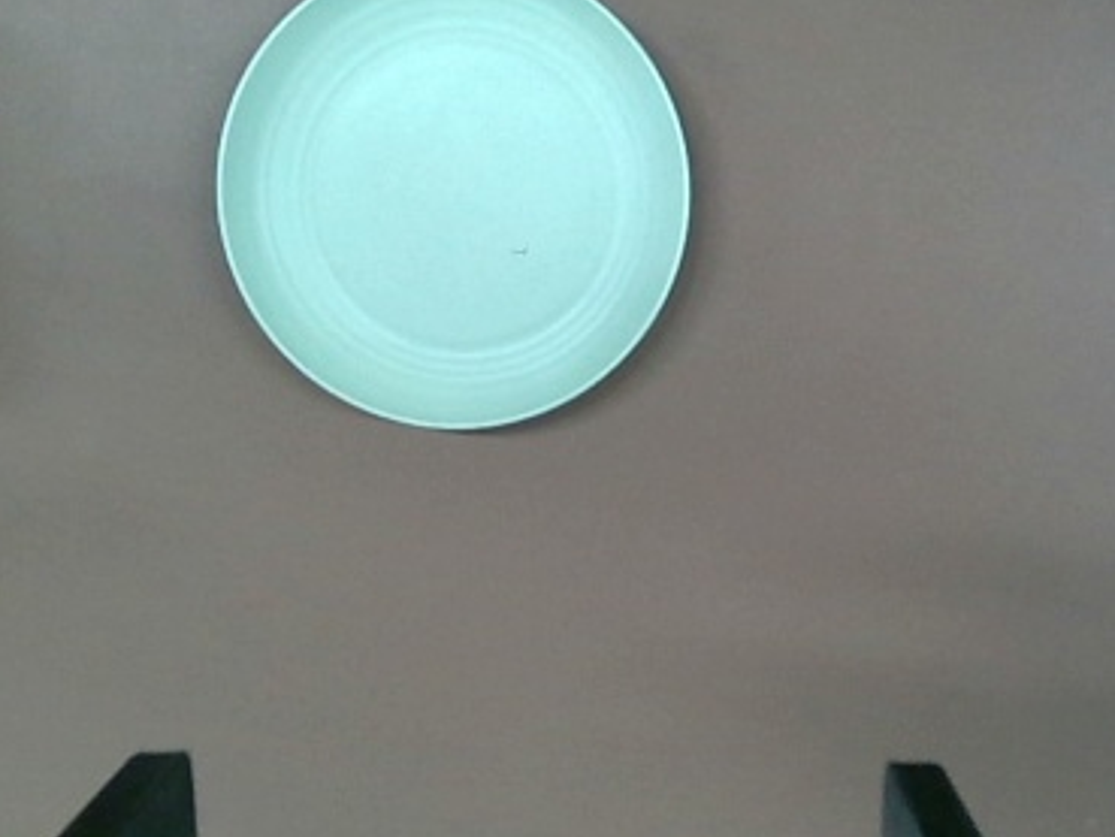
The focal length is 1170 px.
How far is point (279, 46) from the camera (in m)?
0.555
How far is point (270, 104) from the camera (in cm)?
56.4
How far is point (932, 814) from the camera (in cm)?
13.0
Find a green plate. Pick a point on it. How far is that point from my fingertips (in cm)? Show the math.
Where the fingertips would meet: pixel (550, 786), depth: about 16.4 cm
Green plate: pixel (454, 152), depth: about 57.4 cm
Forward = object depth - fingertip depth = 57.4 - 16.4 = 41.0 cm
Right of the fingertips: about -7.4 cm
Down from the fingertips: about -16.2 cm
Straight-line distance = sqrt(forward^2 + right^2 + down^2) = sqrt(41.0^2 + (-7.4)^2 + (-16.2)^2) = 44.7 cm
